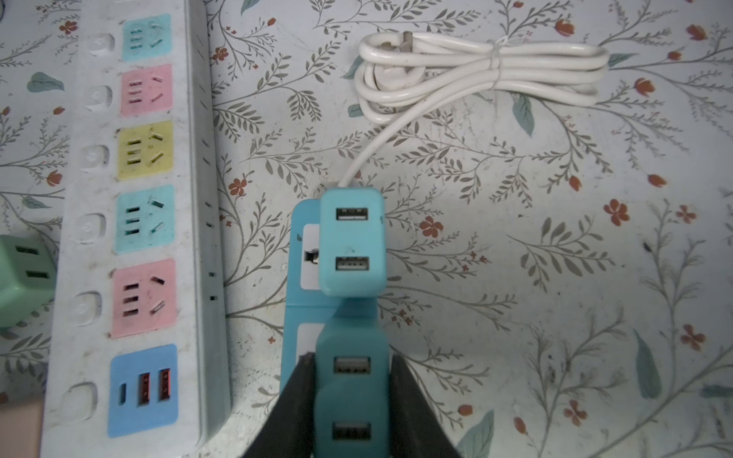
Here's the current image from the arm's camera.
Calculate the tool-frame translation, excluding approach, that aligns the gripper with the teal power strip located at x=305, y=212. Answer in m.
left 0.025 m, up 0.026 m

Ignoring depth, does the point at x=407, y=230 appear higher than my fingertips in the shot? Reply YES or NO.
YES

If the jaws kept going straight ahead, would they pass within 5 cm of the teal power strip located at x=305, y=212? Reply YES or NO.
YES

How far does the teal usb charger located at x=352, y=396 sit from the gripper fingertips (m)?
around 0.012 m

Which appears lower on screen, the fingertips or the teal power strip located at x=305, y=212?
the fingertips

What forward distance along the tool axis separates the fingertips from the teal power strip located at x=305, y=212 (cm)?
around 7.3 cm

